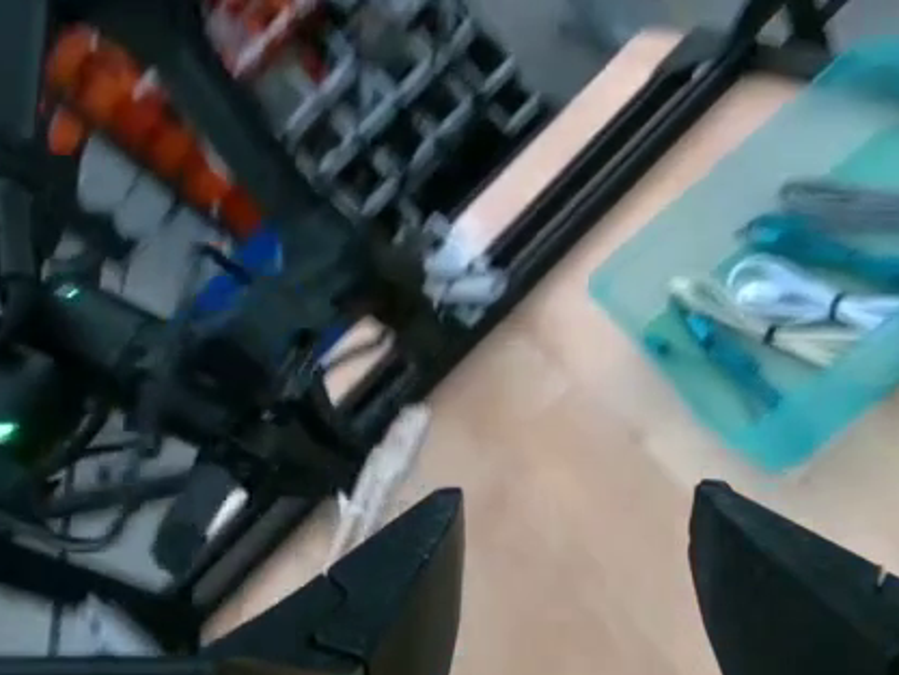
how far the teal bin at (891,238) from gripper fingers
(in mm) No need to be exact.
roughly 429 mm
